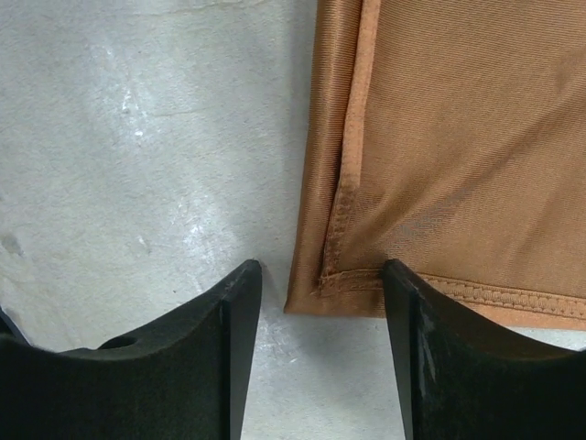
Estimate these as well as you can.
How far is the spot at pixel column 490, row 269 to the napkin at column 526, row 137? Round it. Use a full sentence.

In the real scene, the spot at pixel column 490, row 269 and the napkin at column 526, row 137 are separated by 5 centimeters, point to point.

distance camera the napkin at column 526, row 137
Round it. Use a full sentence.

The distance between the lens and the napkin at column 526, row 137 is 14 centimeters.

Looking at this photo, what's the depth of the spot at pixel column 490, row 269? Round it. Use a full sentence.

Measured from the camera, the spot at pixel column 490, row 269 is 15 centimeters away.

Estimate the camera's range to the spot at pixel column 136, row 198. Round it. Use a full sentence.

The spot at pixel column 136, row 198 has a depth from the camera of 15 centimeters.

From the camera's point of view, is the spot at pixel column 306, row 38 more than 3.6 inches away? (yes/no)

yes

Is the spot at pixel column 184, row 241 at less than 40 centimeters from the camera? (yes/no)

yes

